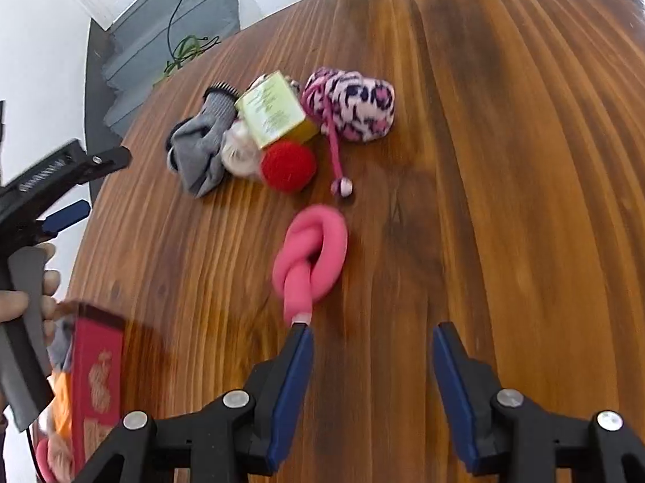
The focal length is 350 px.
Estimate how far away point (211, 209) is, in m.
0.31
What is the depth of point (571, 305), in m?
0.16
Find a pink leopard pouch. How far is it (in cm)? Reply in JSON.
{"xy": [355, 104], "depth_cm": 22.5}
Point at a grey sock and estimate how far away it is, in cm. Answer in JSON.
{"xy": [202, 145], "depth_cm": 27.2}
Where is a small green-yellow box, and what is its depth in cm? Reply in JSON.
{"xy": [269, 112], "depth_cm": 25.0}
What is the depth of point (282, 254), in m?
0.22
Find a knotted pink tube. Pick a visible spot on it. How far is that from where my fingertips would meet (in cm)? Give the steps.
Where the fingertips would meet: pixel (373, 338), depth ~ 12.9 cm
Knotted pink tube: pixel (312, 253), depth ~ 22.1 cm
Forward = object depth - fingertip depth = 22.1 - 12.9 = 9.2 cm
Right of the fingertips ~ -3.8 cm
Down from the fingertips ~ -2.9 cm
Total distance = sqrt(forward**2 + right**2 + down**2) = sqrt(9.2**2 + (-3.8)**2 + (-2.9)**2) = 10.4 cm
